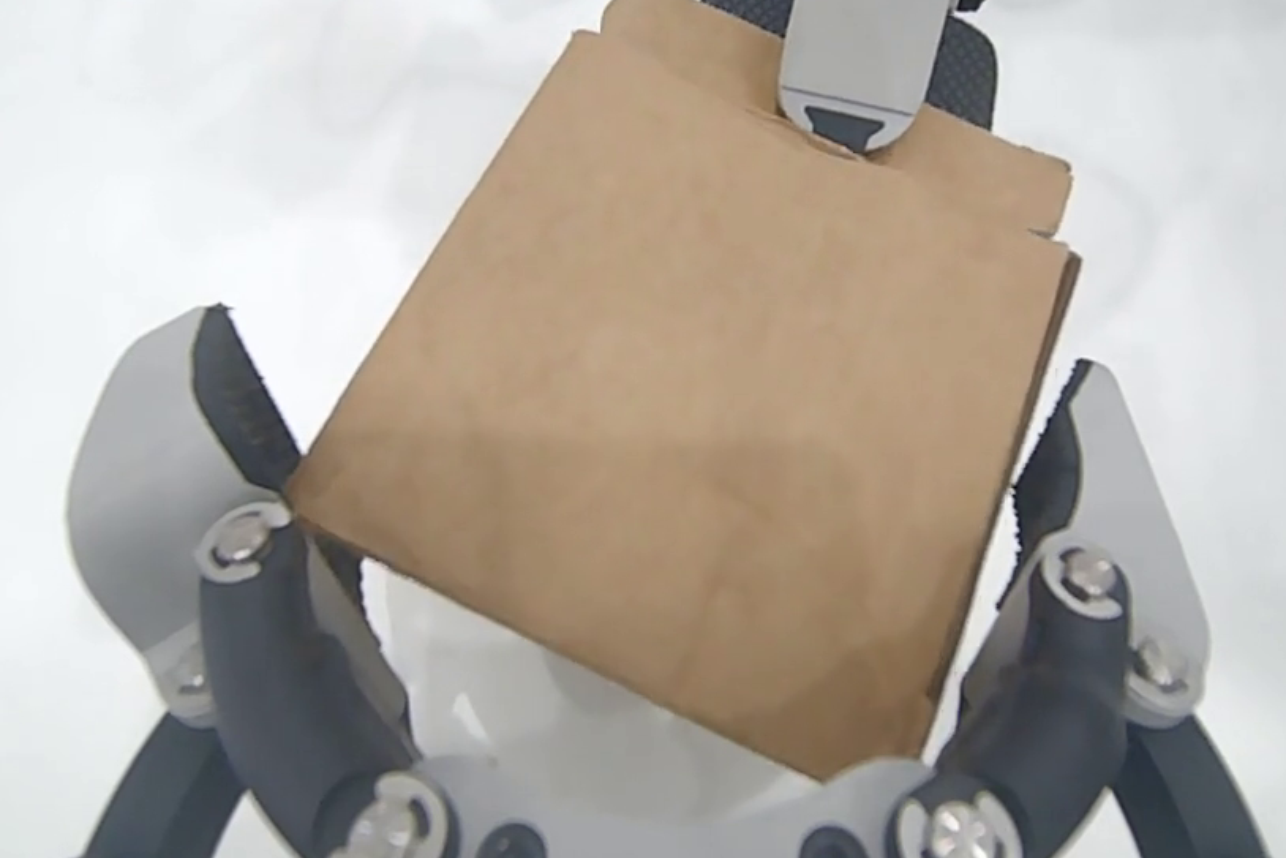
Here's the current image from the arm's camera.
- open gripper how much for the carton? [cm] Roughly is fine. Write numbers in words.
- nine centimetres
